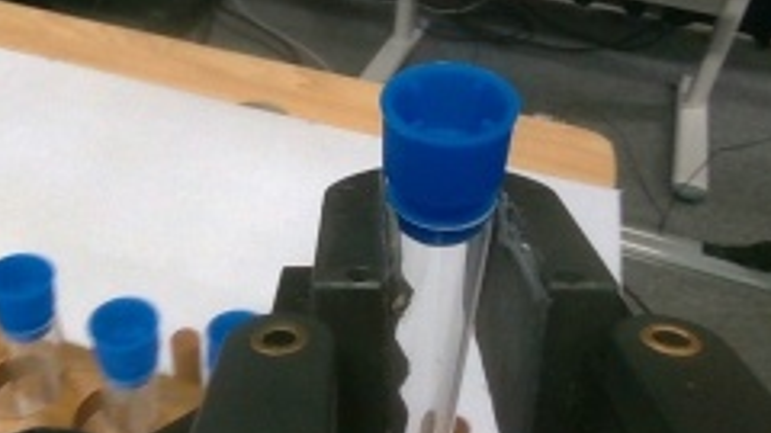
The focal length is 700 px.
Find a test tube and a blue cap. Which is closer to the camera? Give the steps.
Test tube: at (17, 280), depth ≈ 17.4 cm
Blue cap: at (448, 104), depth ≈ 7.3 cm
Compare the depths: 7.3 < 17.4
Answer: blue cap
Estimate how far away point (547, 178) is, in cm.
43.1
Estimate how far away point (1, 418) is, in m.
0.187
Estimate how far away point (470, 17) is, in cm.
202.5
